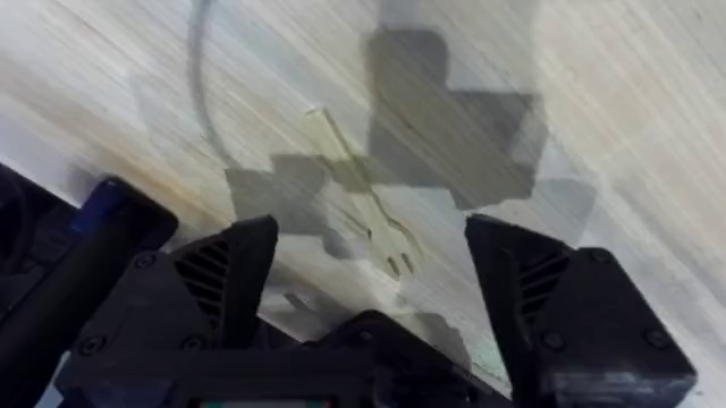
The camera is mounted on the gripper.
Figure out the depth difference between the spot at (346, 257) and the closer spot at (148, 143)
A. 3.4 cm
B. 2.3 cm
A.
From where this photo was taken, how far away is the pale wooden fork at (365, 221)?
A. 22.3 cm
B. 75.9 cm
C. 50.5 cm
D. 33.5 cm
A.
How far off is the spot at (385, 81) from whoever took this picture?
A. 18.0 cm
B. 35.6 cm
A.
